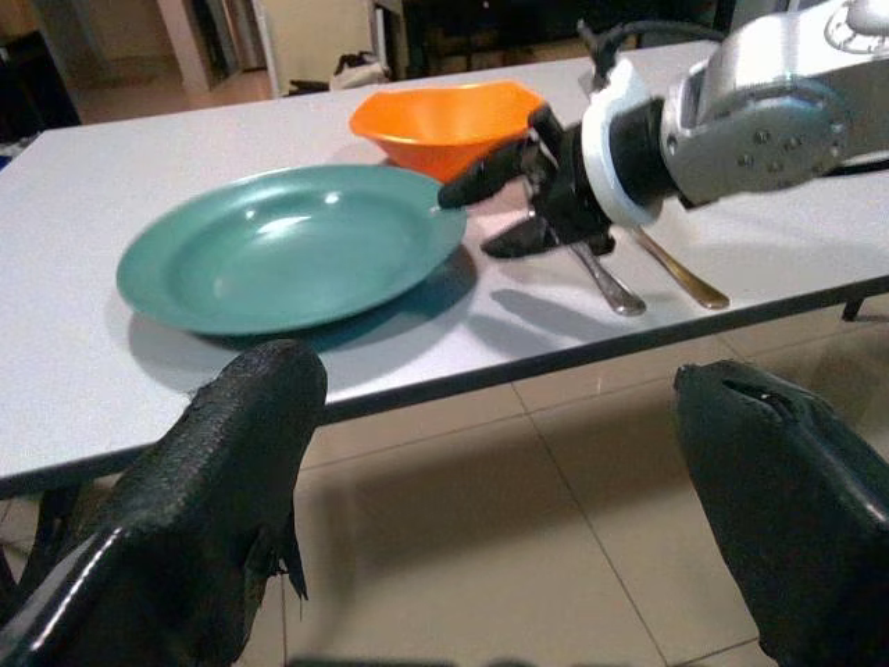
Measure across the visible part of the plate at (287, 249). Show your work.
Real size ≈ 22.2 cm
Edge pixels: (117, 284), (464, 214)
Size in the image = √((464 − 117)² + (284 − 214)²) = 354 px
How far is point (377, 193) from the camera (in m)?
0.434
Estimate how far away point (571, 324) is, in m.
0.330
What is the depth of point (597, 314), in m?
0.335
